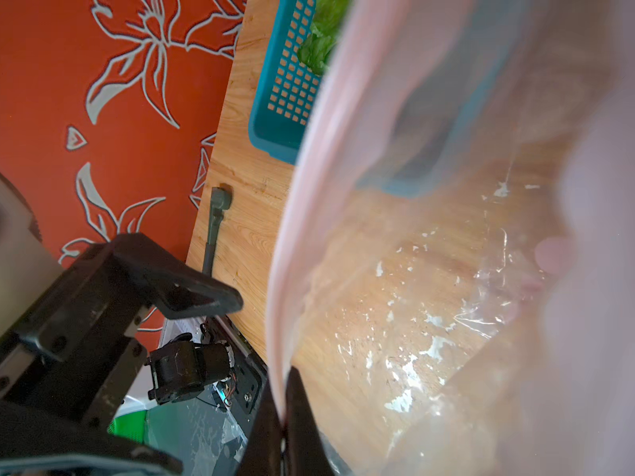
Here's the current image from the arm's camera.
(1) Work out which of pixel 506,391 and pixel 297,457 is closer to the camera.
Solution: Pixel 297,457
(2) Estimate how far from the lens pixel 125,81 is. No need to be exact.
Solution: Around 488 mm
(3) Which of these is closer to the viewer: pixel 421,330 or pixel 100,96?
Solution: Pixel 421,330
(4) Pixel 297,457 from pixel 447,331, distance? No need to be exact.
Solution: Around 272 mm
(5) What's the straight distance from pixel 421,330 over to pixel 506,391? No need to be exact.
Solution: Around 79 mm
